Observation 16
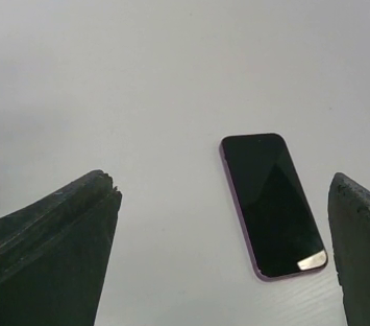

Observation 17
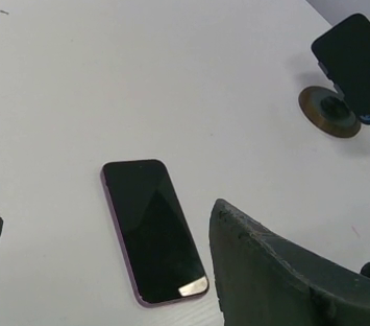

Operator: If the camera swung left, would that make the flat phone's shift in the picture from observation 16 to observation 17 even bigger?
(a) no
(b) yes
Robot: a
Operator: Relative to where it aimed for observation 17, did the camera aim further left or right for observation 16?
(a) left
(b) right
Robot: a
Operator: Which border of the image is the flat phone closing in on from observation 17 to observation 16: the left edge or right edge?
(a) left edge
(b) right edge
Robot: b
